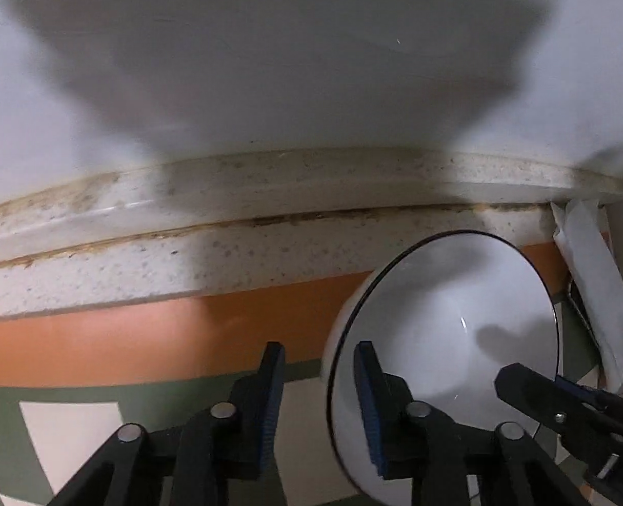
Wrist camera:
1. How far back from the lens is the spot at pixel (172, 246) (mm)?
146
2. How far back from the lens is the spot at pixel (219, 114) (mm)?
105
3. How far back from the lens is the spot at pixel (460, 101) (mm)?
112
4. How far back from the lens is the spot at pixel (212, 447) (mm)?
61
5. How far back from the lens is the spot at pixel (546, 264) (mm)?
196
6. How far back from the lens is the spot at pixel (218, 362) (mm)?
142
